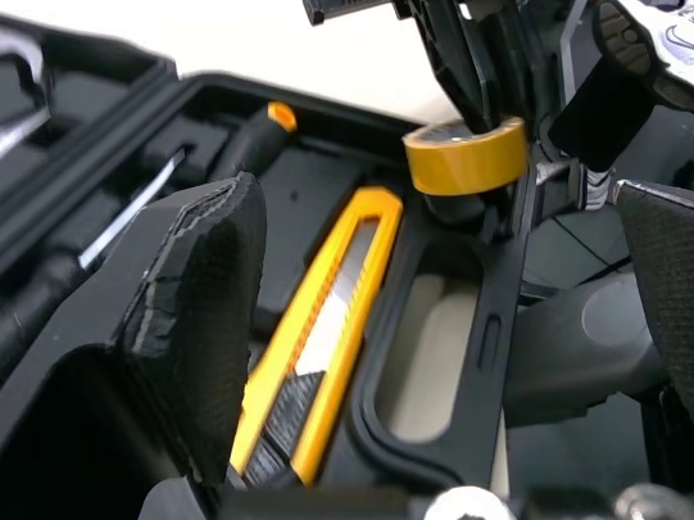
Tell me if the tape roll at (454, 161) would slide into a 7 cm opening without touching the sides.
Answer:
Yes
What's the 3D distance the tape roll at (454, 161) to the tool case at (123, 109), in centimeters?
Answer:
16.9 cm
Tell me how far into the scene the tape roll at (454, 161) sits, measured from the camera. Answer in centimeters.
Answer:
19.7 cm
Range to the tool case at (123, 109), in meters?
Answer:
0.247 m
